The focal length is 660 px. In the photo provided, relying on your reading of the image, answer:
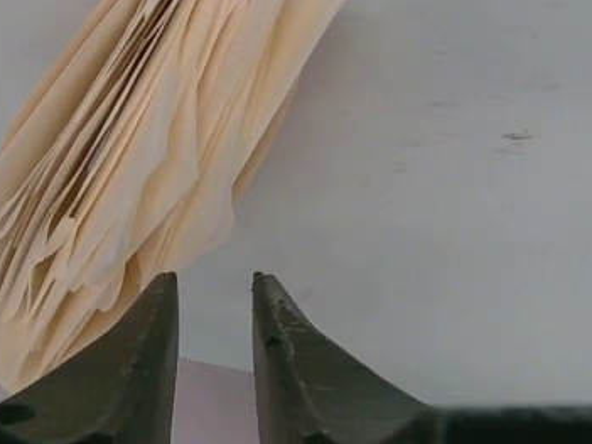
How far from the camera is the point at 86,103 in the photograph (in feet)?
0.615

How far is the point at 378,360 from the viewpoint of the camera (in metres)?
0.348

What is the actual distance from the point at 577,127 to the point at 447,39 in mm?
55

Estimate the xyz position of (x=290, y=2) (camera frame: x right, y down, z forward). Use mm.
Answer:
(-2, -72, 214)

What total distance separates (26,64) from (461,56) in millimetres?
191

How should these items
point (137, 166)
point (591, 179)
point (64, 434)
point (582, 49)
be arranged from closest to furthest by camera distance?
point (64, 434), point (137, 166), point (582, 49), point (591, 179)

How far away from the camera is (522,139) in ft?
0.809

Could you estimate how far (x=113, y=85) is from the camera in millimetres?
190

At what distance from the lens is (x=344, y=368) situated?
0.093 meters

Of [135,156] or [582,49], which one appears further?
[582,49]

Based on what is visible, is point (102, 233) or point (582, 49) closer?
point (102, 233)

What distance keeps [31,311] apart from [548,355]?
22.6cm

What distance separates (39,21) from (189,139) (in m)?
0.146

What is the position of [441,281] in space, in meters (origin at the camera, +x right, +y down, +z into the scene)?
(0.063, 0.026, 0.302)

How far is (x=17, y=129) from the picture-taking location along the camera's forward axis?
18.7 cm

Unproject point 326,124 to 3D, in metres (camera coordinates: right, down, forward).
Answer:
(0.012, -0.039, 0.266)

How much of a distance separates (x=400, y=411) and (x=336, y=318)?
26.4 centimetres

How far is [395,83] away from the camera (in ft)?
0.809

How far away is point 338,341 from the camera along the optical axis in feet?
1.145

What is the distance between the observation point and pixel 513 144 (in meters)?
0.249

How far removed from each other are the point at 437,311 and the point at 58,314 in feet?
0.579

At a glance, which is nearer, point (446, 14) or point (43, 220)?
point (43, 220)

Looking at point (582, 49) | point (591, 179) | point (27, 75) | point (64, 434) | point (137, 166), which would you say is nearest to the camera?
point (64, 434)
